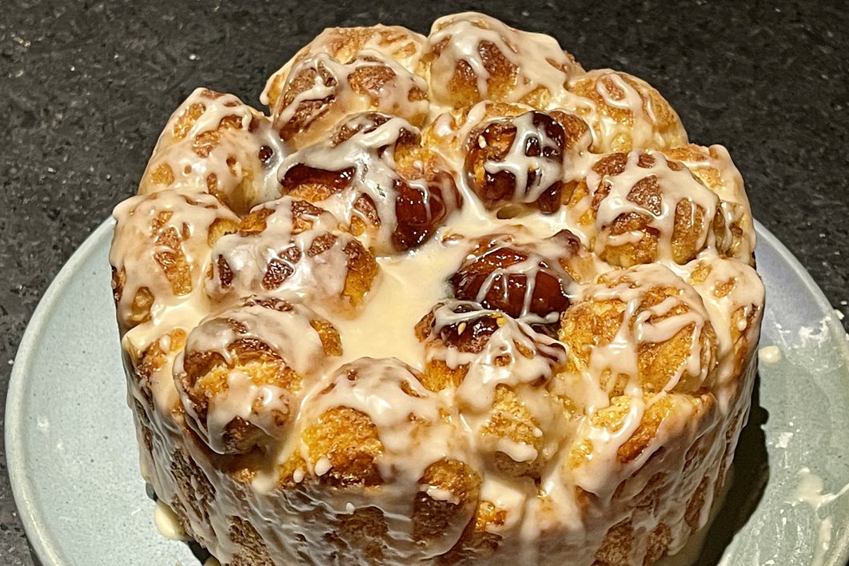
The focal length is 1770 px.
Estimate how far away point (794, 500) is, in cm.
62.4
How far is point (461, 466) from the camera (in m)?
0.54
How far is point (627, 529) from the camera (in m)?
0.58
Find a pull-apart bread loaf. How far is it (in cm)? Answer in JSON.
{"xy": [436, 329], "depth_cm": 55.5}
